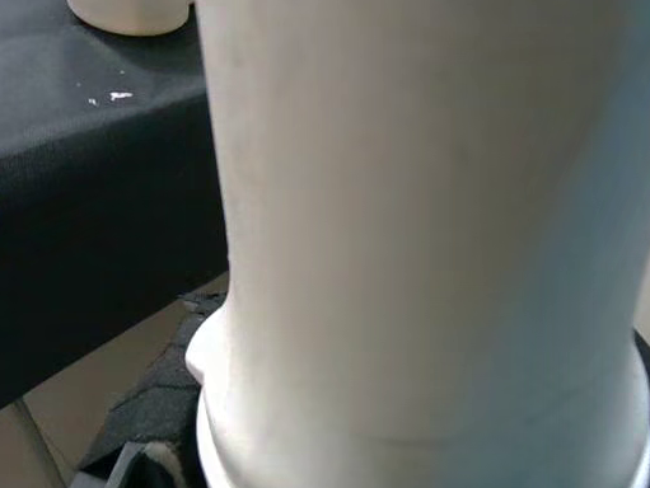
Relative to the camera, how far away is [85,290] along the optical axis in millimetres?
227

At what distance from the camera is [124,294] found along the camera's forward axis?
0.244 m

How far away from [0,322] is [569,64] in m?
0.220

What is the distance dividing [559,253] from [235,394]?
39 millimetres

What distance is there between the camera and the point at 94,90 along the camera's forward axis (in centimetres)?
21.9

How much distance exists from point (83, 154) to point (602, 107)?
19.7 cm

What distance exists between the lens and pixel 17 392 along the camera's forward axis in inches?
8.89

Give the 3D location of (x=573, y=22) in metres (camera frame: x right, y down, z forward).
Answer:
(0.019, -0.017, 0.039)

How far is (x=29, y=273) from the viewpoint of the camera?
0.669 feet

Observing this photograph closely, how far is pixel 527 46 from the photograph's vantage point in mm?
40

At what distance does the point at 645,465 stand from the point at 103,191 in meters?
0.203

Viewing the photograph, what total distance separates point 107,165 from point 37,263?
1.79 inches

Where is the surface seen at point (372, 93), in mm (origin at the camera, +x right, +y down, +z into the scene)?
(4, -12, 43)

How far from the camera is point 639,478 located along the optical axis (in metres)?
0.060

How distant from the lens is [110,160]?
210 millimetres

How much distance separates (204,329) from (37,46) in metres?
0.214

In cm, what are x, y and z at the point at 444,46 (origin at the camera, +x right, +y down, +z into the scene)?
(0.9, -1.5, 4.0)

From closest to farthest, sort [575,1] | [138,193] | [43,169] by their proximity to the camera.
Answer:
[575,1], [43,169], [138,193]

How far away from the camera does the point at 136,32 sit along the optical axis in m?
0.253

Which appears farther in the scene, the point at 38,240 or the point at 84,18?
the point at 84,18

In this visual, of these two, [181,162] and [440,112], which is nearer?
[440,112]

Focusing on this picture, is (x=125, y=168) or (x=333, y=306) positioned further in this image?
(x=125, y=168)

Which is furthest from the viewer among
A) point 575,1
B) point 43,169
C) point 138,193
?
point 138,193
